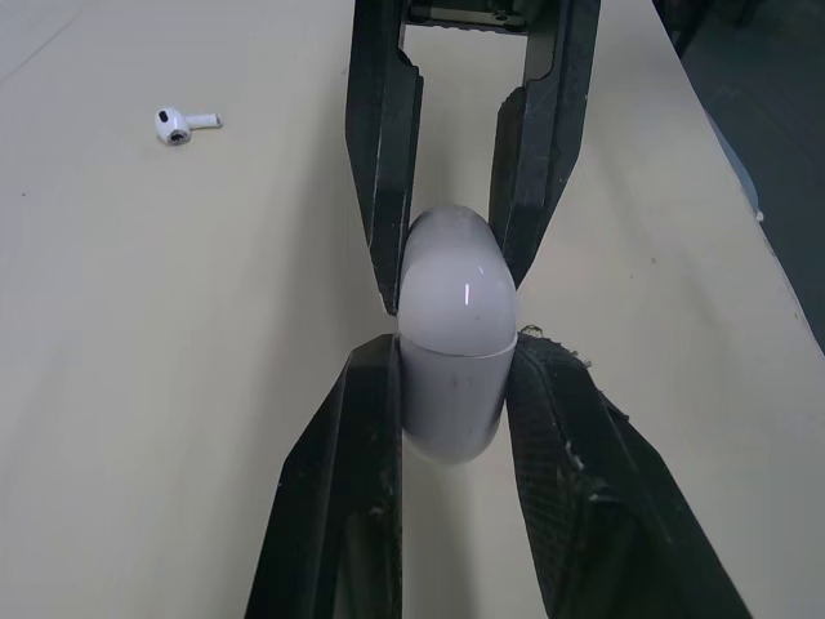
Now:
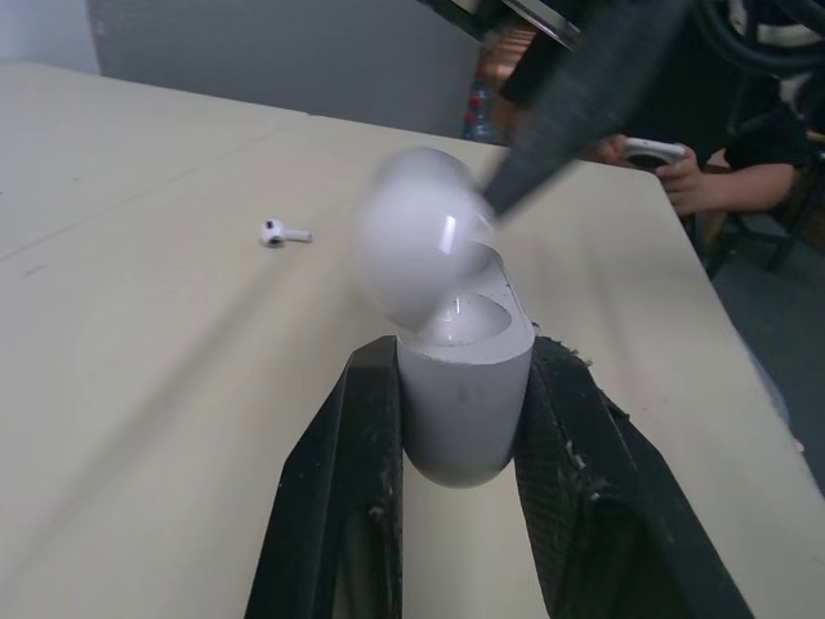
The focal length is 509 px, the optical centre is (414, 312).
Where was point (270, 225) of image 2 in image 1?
[164, 116]
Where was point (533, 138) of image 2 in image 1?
moved
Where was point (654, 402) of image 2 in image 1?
[633, 256]
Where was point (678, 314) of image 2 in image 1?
[653, 135]
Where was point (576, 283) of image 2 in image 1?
hidden
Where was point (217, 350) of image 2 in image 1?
[141, 300]
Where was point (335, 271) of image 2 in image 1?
[256, 162]
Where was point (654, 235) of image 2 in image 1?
[619, 31]
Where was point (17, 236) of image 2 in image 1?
out of view
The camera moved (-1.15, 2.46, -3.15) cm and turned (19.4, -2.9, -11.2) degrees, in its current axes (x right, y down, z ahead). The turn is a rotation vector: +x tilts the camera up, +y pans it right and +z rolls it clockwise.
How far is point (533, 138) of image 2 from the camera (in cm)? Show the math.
Match in image 1: it moved, so can't triangulate
Depth by eye ≈ 8.3 cm
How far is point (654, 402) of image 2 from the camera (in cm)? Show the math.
Match in image 1: (633, 256)
Lens distortion: small
Without the rotation = (633, 256) rotated by (-19.4, 2.9, 11.2) degrees = (662, 480)
Disparity in y = 480 - 402 = 78 px
Pixels from centre = 480 - 312 = 168 px
Depth = (focal length · move down - pixels from centre · move ahead) / disparity = (509 · 2.46 - 168 · (-3.15)) / 78 = (1252.14 - (-529.2)) / 78 = 1781.34 / 78 = 22.8 cm
